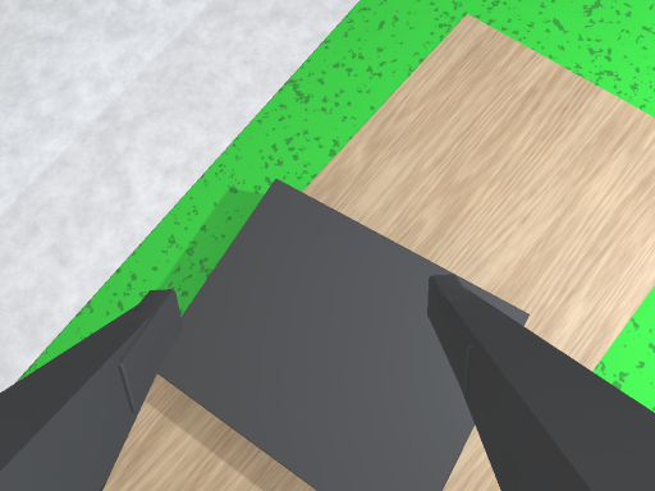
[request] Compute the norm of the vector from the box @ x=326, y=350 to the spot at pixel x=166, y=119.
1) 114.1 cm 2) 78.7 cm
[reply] 1
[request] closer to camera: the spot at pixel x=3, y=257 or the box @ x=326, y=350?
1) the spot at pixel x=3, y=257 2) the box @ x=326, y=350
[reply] 2
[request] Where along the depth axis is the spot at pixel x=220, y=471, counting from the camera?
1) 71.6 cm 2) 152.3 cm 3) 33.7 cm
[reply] 3
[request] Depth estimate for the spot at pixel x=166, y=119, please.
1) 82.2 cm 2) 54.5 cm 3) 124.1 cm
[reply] 3
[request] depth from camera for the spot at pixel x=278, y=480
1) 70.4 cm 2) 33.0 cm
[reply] 2
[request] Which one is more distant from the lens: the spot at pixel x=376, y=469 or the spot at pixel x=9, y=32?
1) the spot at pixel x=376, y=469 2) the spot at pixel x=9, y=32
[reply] 2
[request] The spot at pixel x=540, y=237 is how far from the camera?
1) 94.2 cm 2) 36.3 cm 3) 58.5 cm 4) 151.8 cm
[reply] 2
